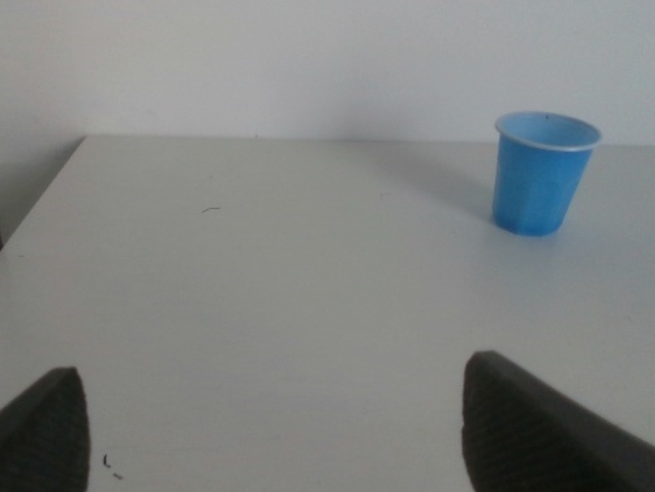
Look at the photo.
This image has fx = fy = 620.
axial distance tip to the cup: 32 centimeters.
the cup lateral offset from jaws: Right: 19 centimeters.
